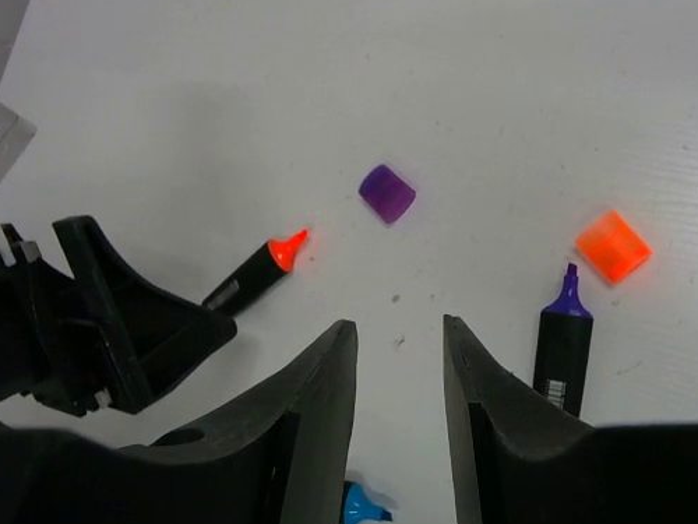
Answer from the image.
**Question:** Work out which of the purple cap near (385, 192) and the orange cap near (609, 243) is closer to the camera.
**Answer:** The orange cap

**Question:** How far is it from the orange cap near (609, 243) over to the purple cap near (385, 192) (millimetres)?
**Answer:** Roughly 137 mm

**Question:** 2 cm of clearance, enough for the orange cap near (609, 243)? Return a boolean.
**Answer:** False

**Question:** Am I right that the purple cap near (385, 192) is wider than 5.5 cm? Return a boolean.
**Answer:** False

